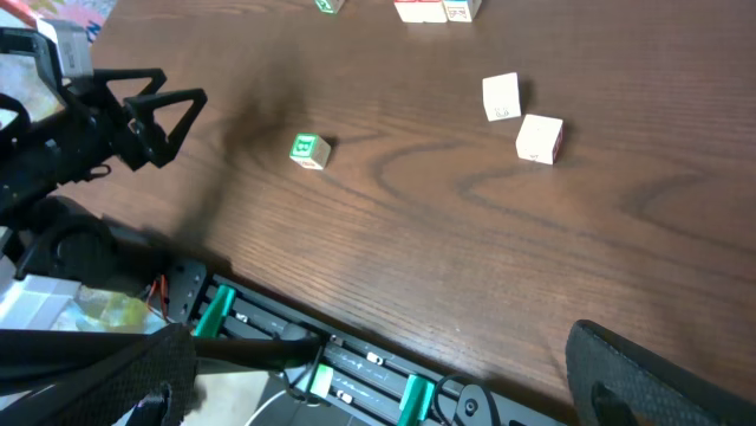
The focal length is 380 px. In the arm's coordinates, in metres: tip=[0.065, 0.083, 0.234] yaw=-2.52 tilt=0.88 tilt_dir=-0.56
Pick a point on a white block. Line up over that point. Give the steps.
White block: at (500, 86)
Spot straight below the gripper: (505, 357)
Error right in the picture ≈ 0.026 m
Error up in the picture ≈ 0.229 m
Picture right, in the arm's axes = (cos(yaw), sin(yaw)) = (cos(-2.52), sin(-2.52)) = (-0.813, -0.582)
Picture up, in the arm's axes = (-sin(yaw), cos(yaw)) = (0.582, -0.813)
Move = error right × picture right + error up × picture up = 0.026 × (-0.813, -0.582) + 0.229 × (0.582, -0.813) = (0.112, -0.201) m
Target = tip + move = (0.065, 0.083) + (0.112, -0.201) = (0.177, -0.118) m
Length of the move = √(0.112² + (-0.201)²) = 0.230 m
Lined up before the move (within 0.02 m)? 0.230 ≥ 0.02, so no
